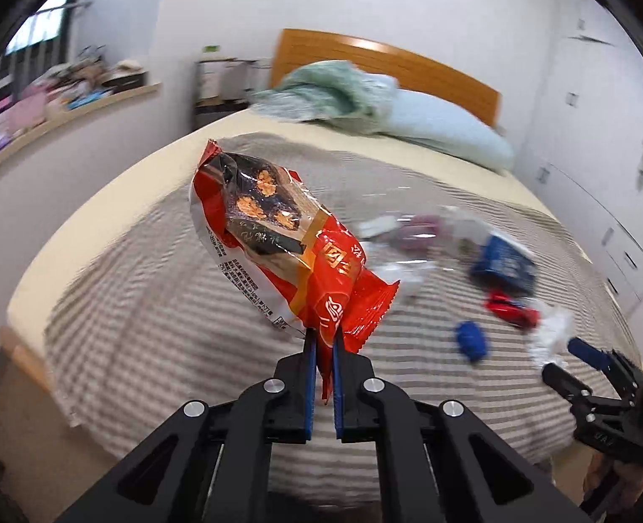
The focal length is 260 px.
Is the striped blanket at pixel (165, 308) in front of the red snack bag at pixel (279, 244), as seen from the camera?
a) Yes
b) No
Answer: b)
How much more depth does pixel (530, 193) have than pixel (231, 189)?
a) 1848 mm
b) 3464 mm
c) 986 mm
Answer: c)
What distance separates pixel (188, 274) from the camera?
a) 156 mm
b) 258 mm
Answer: b)
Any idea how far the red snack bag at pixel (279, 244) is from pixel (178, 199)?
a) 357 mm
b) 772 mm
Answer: a)
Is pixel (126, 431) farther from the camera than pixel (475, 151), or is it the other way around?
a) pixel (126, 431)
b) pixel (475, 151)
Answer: b)
